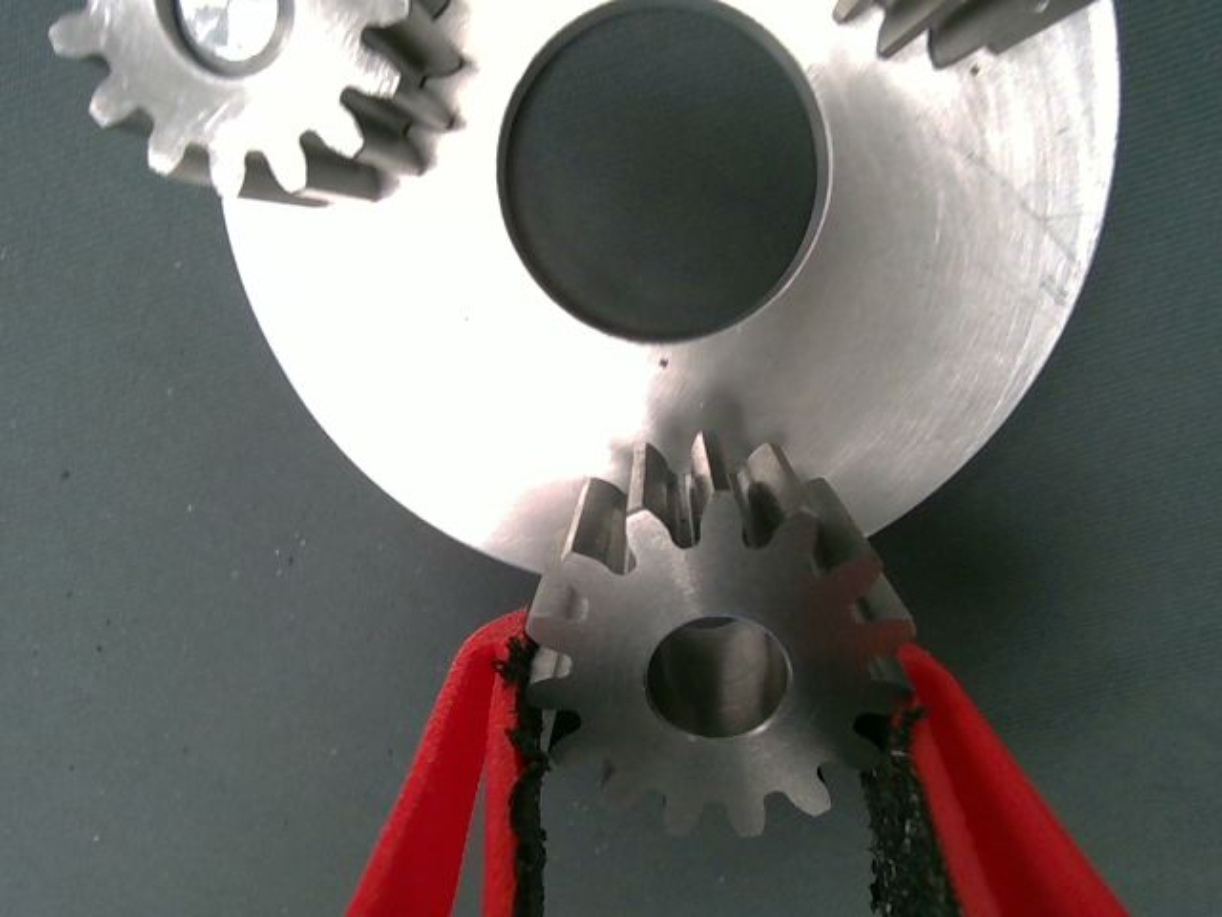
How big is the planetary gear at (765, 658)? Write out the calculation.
True size ≈ 3.9 cm
Opposite edges: (557, 562), (884, 714)
Size in the image = √((884 − 557)² + (714 − 562)²) = 361 px
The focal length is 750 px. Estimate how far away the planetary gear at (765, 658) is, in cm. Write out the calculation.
Distance = focal length × true size / size in the image = 750 × 3.9 / 361 = 8.1 cm
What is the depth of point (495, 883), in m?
0.07
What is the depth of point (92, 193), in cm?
11.8
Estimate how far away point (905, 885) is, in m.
0.07
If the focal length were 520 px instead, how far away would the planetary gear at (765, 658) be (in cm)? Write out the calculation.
Distance = focal length × true size / size in the image = 520 × 3.9 / 361 = 5.6 cm
